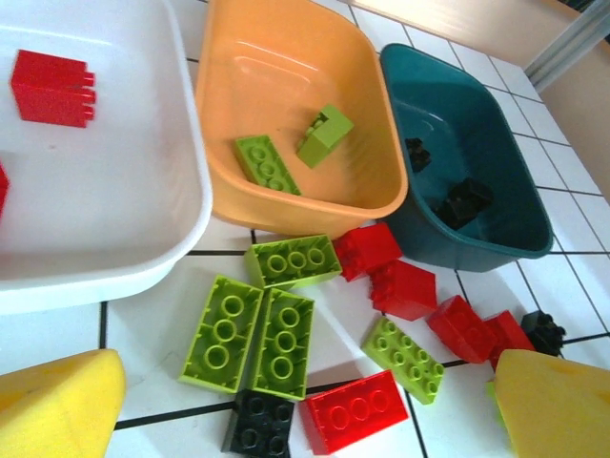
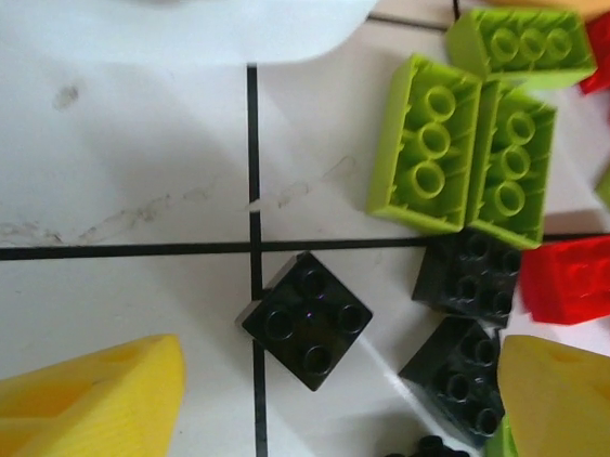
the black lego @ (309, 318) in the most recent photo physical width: 32 mm.
